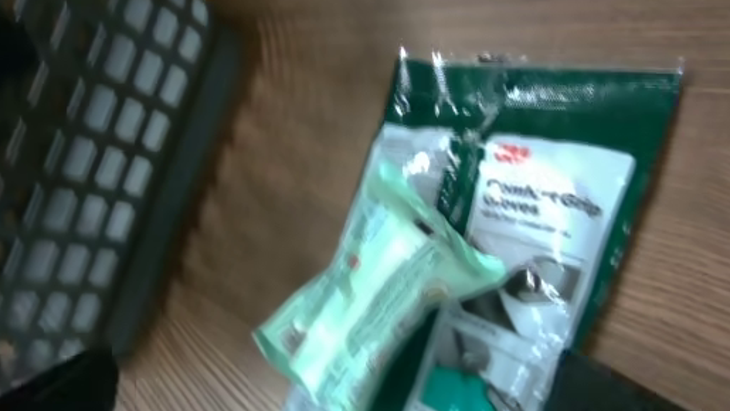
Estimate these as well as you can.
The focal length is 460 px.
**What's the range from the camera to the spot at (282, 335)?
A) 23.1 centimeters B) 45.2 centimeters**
A)

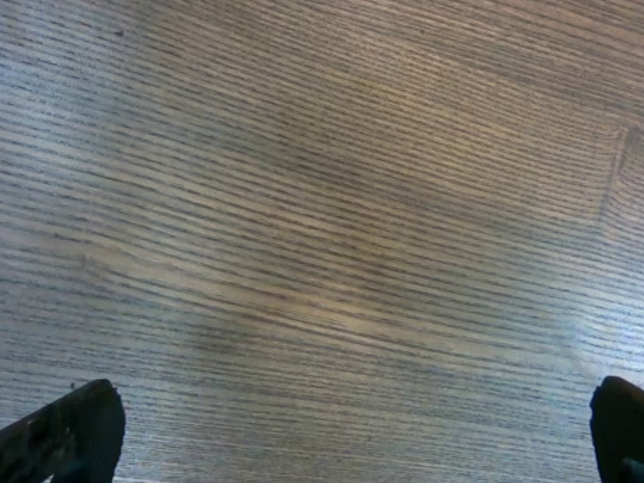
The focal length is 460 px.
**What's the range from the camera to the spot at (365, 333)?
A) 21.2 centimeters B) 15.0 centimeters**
B)

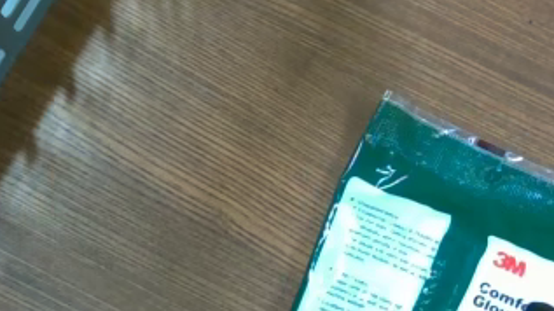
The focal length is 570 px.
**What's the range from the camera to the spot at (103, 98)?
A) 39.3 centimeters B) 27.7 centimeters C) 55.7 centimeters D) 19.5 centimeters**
B)

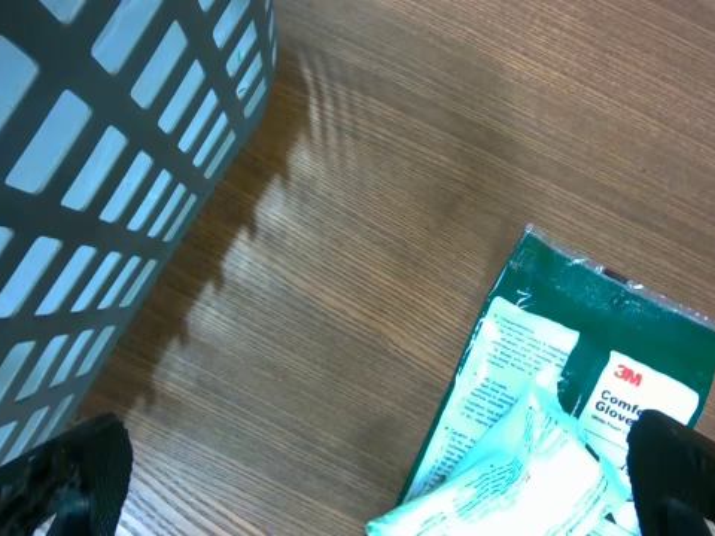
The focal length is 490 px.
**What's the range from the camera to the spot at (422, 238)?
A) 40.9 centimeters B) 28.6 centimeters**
B)

